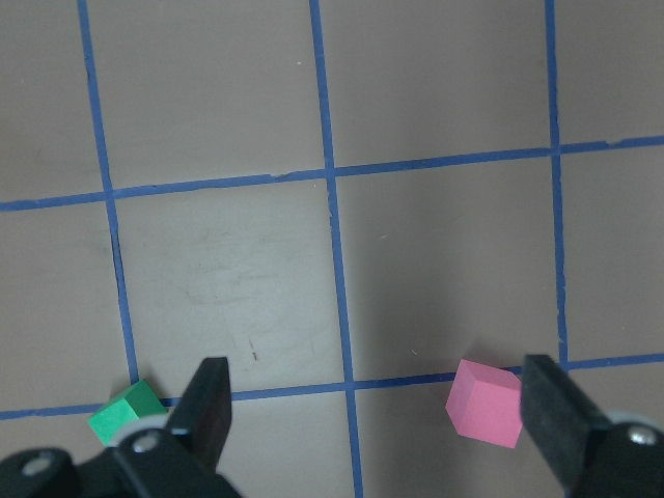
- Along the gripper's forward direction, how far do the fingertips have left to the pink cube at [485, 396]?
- 28.4 cm
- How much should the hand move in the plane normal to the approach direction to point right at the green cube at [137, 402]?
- left: 23.1 cm / down: 19.2 cm
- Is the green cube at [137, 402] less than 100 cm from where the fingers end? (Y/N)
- Y
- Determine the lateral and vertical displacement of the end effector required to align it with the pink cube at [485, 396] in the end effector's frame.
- right: 12.2 cm / down: 16.7 cm
